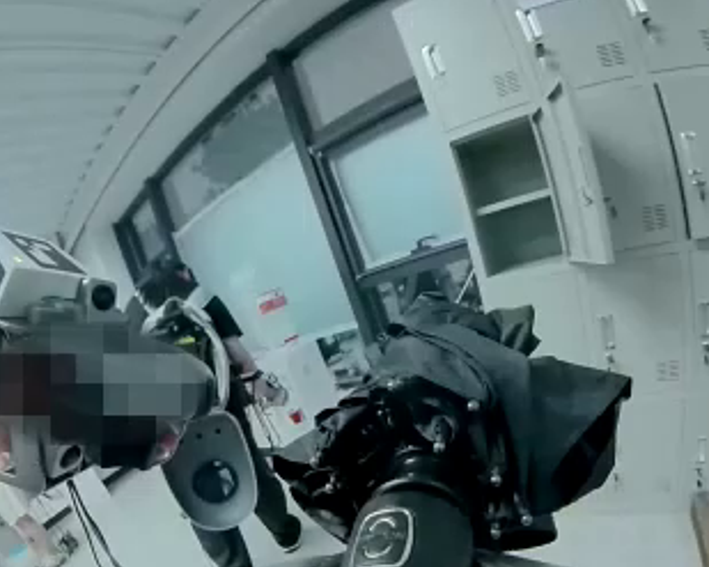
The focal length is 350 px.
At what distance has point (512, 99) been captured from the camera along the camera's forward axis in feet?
2.930

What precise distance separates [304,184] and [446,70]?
1.438m

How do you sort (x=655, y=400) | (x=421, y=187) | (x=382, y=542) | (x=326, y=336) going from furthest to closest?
1. (x=326, y=336)
2. (x=421, y=187)
3. (x=655, y=400)
4. (x=382, y=542)

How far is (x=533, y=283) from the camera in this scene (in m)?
0.944

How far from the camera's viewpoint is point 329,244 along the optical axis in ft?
7.114

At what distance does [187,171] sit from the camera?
2.974 meters

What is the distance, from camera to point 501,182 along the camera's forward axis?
1.306m

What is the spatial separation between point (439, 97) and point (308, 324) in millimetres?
1852

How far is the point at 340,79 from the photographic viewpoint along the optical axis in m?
2.023

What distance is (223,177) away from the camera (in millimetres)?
2725

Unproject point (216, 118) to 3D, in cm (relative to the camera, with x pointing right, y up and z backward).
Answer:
(-102.6, 125.7, -261.3)

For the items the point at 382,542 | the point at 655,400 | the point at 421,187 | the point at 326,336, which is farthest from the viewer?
the point at 326,336

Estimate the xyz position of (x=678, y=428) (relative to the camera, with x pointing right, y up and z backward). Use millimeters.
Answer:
(987, -377, -717)

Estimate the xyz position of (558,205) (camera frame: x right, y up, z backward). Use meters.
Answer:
(0.541, 0.240, -0.875)

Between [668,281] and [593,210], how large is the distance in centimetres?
34.7

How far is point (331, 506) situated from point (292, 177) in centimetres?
239.2

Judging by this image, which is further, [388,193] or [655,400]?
[388,193]

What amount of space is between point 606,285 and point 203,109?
9.102 feet

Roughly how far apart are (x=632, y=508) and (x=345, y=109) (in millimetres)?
2390

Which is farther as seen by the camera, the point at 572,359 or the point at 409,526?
the point at 572,359

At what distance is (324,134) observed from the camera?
2.078 m

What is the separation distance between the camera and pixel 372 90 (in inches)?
75.70

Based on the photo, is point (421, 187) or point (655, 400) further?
point (421, 187)
